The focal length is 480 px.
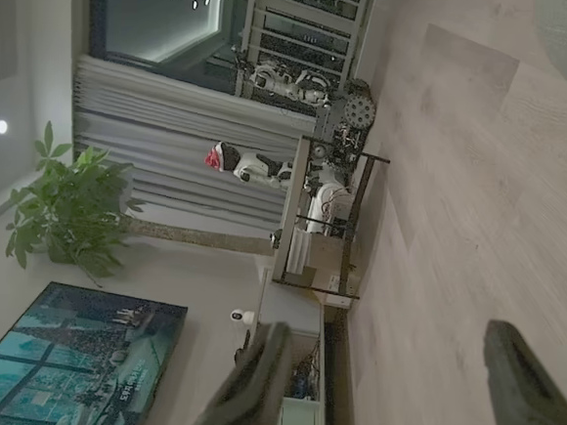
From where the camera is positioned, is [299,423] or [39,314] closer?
[299,423]

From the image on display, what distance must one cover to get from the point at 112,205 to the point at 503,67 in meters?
2.907

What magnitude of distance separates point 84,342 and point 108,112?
82.94 inches

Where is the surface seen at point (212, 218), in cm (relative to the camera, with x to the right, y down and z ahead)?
(-51.8, 6.1, 390.9)

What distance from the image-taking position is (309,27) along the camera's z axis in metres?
3.873

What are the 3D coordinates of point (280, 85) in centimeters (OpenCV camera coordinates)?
(-0.4, -82.7, 337.1)

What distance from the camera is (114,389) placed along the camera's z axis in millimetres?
2313

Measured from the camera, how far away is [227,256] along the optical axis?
3.463 metres

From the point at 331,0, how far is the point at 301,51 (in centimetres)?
43.2

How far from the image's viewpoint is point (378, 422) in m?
1.691

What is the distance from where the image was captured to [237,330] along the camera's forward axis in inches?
109.69

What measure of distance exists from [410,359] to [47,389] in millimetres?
1660

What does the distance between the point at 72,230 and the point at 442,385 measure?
2.838 meters

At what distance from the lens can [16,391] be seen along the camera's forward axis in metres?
2.283

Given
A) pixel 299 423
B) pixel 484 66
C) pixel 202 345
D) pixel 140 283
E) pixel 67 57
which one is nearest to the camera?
pixel 484 66

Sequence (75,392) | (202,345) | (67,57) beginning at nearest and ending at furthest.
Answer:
(75,392) → (202,345) → (67,57)

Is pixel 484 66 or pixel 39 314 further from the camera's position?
pixel 39 314

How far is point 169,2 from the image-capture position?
406.2 cm

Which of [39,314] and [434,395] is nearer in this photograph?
[434,395]

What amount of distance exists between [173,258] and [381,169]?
5.153ft

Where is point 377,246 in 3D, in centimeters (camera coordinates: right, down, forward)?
(45.0, 16.7, 228.6)

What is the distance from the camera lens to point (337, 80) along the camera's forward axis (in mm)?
3782

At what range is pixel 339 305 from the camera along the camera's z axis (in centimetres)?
254.3
